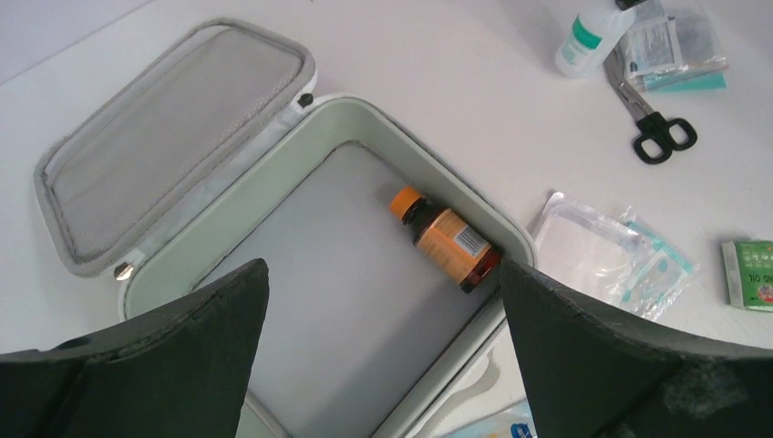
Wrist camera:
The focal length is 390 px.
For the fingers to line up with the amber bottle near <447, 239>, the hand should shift 5cm right.
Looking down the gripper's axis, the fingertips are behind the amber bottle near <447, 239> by 11cm.
